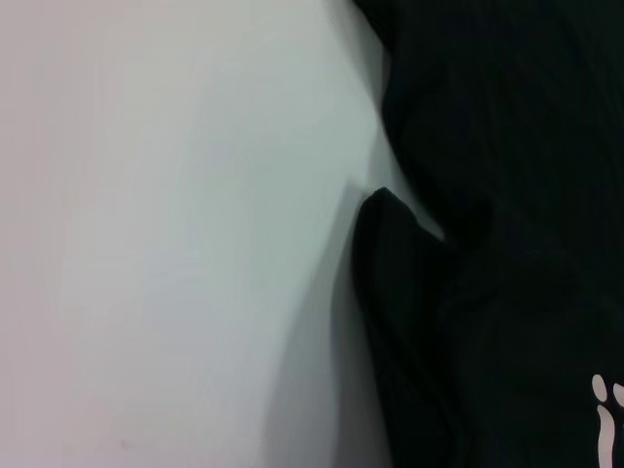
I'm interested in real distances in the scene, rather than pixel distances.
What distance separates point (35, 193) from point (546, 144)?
0.311 m

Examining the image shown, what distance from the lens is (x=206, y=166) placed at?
7.98 inches

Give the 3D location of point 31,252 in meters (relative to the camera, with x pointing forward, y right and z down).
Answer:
(0.157, -0.071, 0.004)

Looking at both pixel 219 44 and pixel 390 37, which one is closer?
pixel 219 44

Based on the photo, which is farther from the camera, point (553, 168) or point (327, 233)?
point (553, 168)

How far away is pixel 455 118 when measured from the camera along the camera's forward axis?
0.300 metres

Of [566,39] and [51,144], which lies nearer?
[51,144]

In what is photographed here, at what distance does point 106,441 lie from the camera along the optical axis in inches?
5.99

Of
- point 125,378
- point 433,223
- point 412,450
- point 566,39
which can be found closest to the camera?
point 125,378

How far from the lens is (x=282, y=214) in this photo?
217mm

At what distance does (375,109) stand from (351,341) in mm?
116

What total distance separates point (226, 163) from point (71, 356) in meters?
0.085

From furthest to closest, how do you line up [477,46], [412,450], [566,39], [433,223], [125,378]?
[566,39] → [477,46] → [433,223] → [412,450] → [125,378]

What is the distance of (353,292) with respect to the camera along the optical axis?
0.743ft

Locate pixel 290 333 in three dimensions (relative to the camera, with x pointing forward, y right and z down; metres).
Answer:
(0.200, -0.005, 0.033)

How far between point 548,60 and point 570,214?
0.126 metres

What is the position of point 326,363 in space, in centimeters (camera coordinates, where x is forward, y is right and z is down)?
(20.5, 0.7, 4.3)

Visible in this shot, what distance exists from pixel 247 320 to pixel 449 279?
0.100 metres

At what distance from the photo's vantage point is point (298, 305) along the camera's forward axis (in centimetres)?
20.7

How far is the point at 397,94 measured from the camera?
286 millimetres

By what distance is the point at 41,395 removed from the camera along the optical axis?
0.480 feet

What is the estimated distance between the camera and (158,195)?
0.187m
